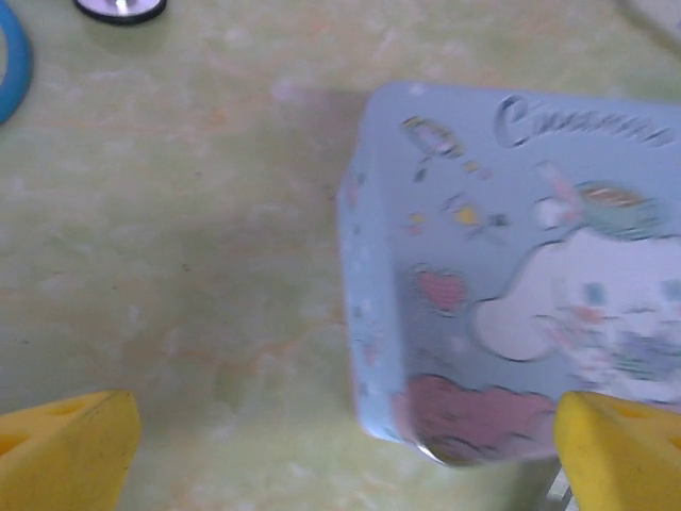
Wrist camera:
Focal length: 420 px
1. Up-down offset from the TCP line to the blue-lidded box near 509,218, per the wrist camera? Tell me briefly.
A correction of 14 mm up.
2. Which way is the blue stethoscope near 19,55 from the gripper, left or right? Tell me briefly.
Confirmed: left.
3. Does the blue-lidded box lie left or right of the jaws? Tell me briefly.
Right, no doubt.
